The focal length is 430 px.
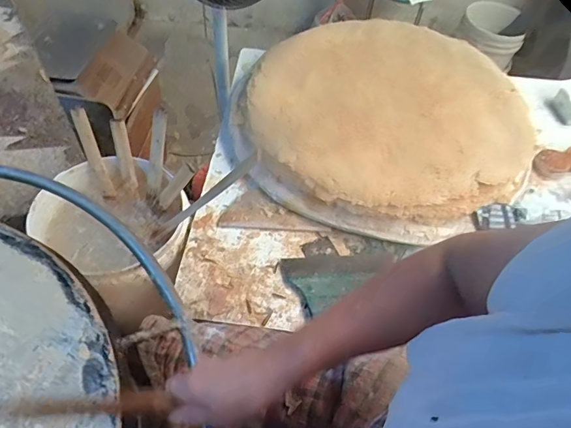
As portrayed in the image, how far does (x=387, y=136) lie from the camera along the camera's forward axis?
2.958ft

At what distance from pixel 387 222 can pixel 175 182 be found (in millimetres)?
419

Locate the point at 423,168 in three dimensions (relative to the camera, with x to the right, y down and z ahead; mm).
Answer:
(274, -90, 841)

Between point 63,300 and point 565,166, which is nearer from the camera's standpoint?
point 63,300

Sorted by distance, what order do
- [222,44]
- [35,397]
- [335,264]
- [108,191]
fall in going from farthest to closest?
[222,44] → [108,191] → [335,264] → [35,397]

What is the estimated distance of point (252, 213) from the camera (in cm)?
83.7

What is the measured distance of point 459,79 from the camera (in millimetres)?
958

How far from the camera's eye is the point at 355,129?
35.50 inches

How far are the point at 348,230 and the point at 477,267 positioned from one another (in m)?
0.424

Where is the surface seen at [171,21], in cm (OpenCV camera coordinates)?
(-66.2, -112.0, 247.7)

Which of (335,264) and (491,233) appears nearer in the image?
(491,233)

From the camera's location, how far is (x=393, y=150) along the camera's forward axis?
888 mm

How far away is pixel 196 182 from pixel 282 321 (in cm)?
109.0

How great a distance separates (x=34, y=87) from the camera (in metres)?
0.864

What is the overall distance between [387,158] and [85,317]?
2.067 ft

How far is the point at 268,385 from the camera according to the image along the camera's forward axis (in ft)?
1.317

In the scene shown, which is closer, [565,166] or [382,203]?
[382,203]

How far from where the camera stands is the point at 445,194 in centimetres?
78.5

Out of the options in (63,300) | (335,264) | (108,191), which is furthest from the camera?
(108,191)

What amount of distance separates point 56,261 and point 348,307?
0.372 m

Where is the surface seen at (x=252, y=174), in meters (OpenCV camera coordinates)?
(-0.069, -0.081, 0.877)

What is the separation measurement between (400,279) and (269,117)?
0.540 m

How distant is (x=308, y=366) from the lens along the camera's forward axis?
15.95 inches
